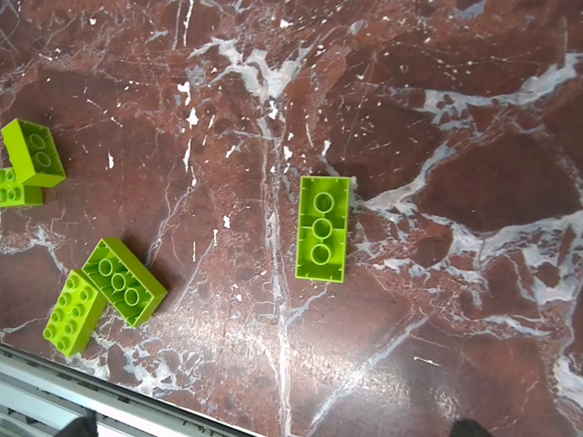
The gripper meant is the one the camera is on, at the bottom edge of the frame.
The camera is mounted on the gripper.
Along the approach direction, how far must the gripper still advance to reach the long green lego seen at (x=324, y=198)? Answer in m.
About 0.159 meters.
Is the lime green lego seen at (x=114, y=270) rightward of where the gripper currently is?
Nope.
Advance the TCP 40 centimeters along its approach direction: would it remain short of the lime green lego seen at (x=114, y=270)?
Nope.
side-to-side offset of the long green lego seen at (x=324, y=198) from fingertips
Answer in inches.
1.6 inches to the right.
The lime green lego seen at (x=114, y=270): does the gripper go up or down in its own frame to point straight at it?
Down.
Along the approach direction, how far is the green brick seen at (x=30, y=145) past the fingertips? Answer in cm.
About 24.1 centimeters.
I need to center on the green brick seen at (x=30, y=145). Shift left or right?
Left.
